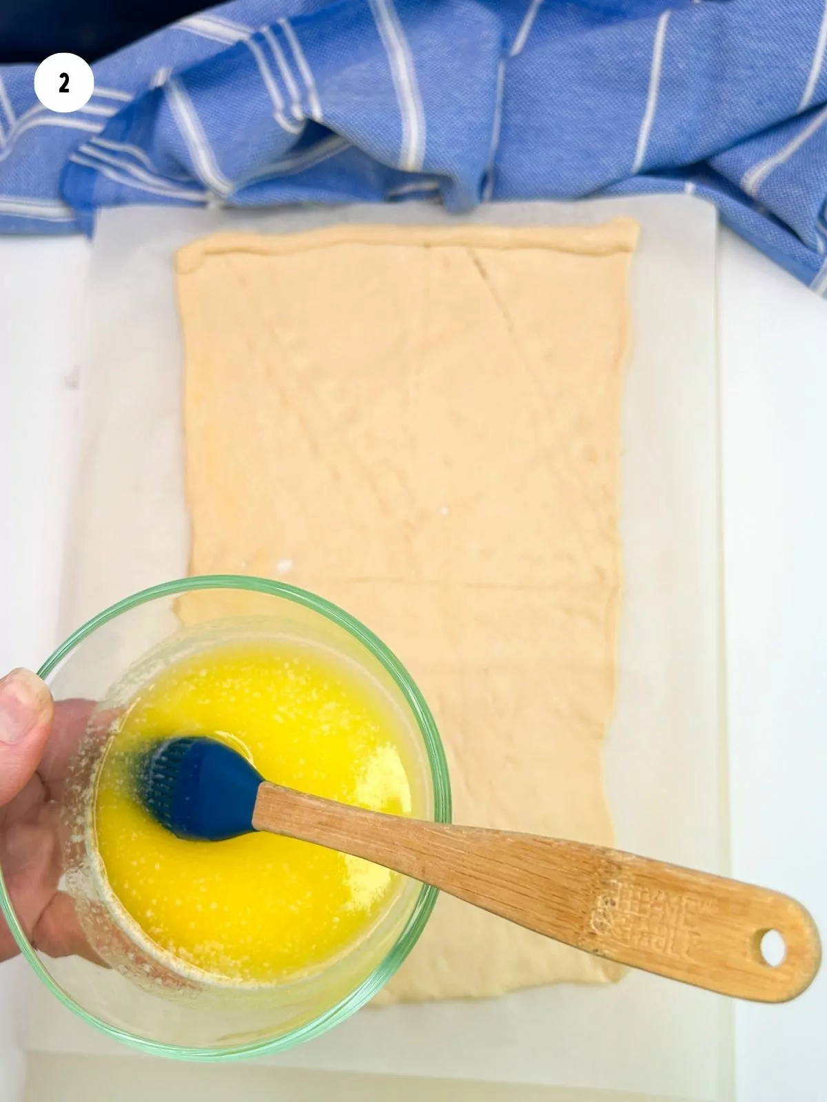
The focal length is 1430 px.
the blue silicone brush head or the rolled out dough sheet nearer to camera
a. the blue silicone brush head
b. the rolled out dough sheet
a.
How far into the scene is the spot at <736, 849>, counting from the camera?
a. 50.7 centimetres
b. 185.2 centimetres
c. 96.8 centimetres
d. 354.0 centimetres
a.
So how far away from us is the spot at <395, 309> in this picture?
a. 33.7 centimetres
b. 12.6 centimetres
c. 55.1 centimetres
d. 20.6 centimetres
c.
